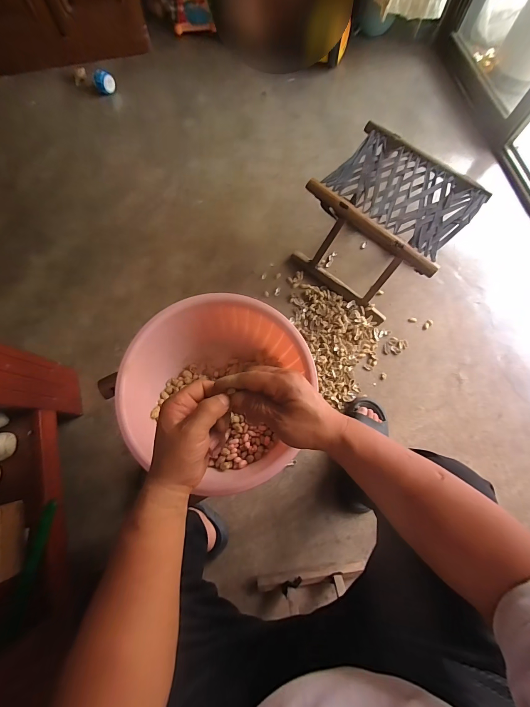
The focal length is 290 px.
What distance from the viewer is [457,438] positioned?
30.95 inches

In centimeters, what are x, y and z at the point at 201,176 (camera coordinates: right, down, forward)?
(-22.4, -62.5, 103.1)

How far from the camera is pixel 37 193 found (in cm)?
99.2

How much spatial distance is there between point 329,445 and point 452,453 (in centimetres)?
66.3

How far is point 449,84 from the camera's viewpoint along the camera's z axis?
110.2 cm

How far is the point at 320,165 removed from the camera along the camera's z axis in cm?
101.8

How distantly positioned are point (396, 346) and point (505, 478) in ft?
1.398

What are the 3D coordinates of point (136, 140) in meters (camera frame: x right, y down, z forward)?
(-0.467, -0.774, 1.058)

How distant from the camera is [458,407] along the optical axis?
0.814m

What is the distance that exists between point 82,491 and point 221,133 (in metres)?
1.245

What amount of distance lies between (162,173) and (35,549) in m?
1.118

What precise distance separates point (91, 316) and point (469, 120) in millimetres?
1508

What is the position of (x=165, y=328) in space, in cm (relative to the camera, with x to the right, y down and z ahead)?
(-16.7, -4.2, 49.1)

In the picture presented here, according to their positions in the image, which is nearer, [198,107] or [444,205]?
[444,205]

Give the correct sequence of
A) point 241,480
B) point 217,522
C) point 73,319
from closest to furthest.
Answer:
1. point 241,480
2. point 217,522
3. point 73,319

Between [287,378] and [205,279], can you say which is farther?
[205,279]

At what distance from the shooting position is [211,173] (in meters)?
1.036

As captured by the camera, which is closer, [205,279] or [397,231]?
[397,231]

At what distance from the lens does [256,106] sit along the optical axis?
108.1 centimetres

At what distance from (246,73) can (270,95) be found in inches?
5.02

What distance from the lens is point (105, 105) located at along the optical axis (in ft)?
3.498

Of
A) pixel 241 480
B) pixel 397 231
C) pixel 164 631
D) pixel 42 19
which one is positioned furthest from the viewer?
pixel 42 19

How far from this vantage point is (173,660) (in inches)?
11.24
